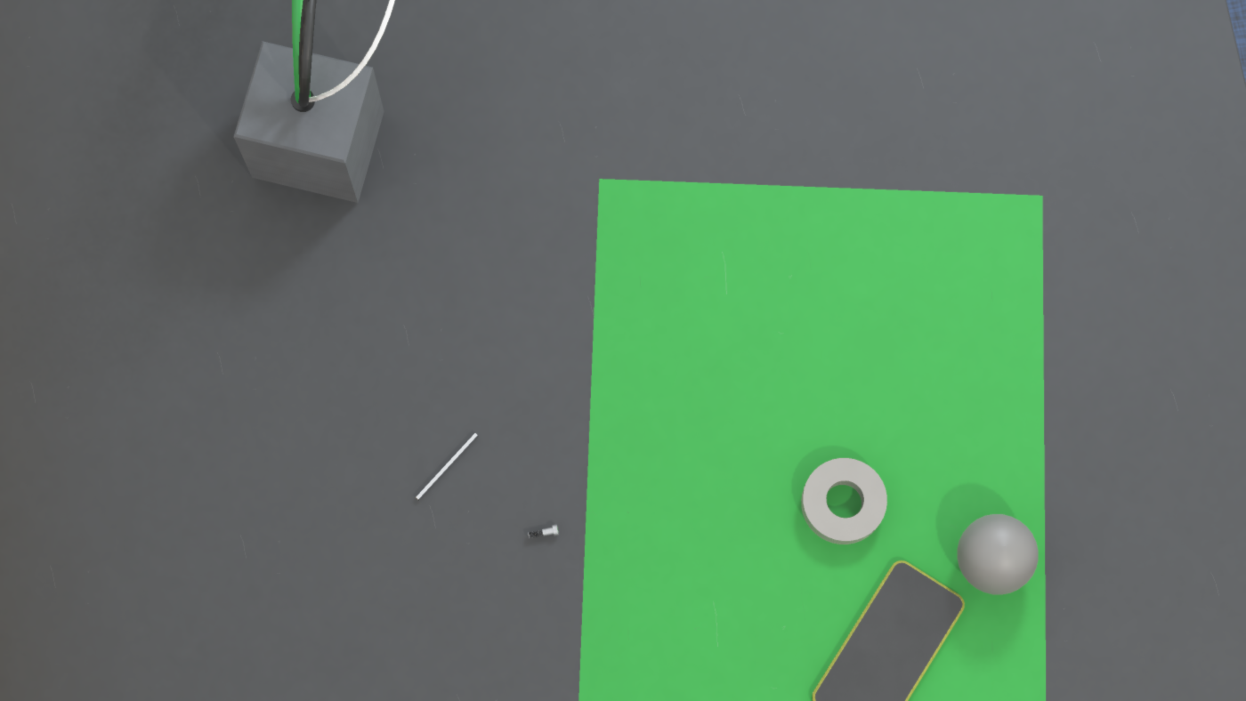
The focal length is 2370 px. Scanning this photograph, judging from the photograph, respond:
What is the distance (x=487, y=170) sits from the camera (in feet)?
6.813

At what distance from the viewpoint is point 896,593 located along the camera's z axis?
1.985 metres

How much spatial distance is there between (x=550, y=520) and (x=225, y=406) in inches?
11.58

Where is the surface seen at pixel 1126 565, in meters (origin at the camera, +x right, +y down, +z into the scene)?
(0.424, 0.181, 2.002)

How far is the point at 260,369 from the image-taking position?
2032 mm

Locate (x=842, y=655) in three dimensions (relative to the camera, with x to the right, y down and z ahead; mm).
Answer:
(182, 253, 1973)

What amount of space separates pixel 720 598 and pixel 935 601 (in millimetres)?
180

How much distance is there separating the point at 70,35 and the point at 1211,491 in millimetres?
1070

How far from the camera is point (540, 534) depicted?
1995 mm

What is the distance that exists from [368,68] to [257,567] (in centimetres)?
42.8

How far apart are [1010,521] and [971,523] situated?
3.4 cm

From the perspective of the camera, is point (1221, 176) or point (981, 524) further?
point (1221, 176)

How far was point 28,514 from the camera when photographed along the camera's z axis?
200.0 centimetres

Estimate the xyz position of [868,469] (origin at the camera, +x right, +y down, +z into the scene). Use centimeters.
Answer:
(20.6, 10.0, 199.9)

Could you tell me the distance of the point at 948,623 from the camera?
1980 millimetres

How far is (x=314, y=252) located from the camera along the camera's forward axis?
6.749 feet

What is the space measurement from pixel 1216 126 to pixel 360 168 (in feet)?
2.469

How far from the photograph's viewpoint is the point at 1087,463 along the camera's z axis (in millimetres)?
2023

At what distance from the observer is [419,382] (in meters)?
2.031

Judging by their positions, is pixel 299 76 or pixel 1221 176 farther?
pixel 1221 176
